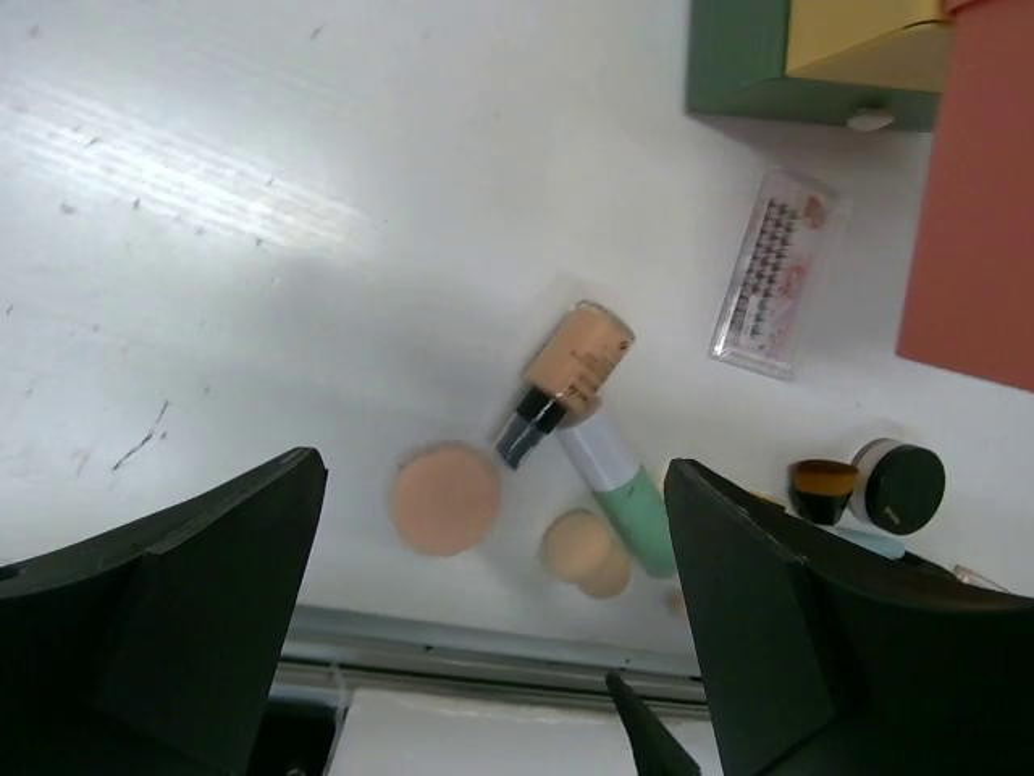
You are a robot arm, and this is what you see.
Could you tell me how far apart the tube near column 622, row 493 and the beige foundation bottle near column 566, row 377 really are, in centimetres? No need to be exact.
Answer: It comes to 8 cm.
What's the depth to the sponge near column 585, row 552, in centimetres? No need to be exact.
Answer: Estimated at 36 cm.
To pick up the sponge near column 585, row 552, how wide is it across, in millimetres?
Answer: About 55 mm, judging by the image.
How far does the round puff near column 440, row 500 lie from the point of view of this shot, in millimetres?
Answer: 340 mm, roughly.
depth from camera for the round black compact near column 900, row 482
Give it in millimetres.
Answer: The depth is 418 mm.
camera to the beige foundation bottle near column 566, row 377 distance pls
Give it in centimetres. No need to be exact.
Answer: Somewhere near 32 cm.
